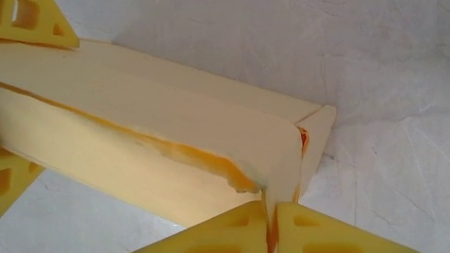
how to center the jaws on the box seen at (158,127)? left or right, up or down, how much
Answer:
The offset is 33 millimeters left and 13 millimeters up.
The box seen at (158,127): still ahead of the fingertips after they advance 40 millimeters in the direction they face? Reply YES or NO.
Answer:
NO
